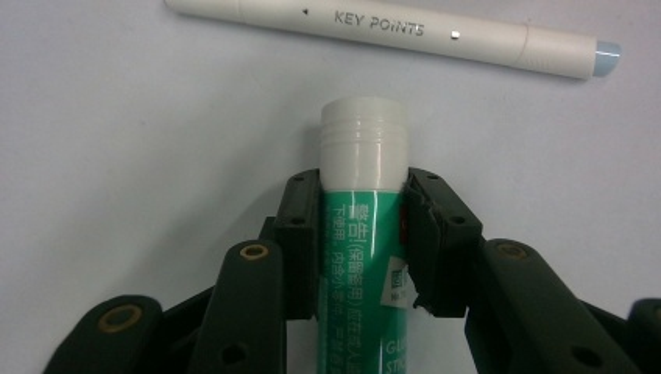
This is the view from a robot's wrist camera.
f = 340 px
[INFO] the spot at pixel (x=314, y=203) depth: 3.1 in
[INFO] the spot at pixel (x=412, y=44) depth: 4.3 in
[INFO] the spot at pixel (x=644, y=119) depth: 4.3 in
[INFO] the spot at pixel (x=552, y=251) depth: 4.2 in
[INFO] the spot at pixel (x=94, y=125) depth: 4.8 in
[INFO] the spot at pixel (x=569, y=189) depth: 4.3 in
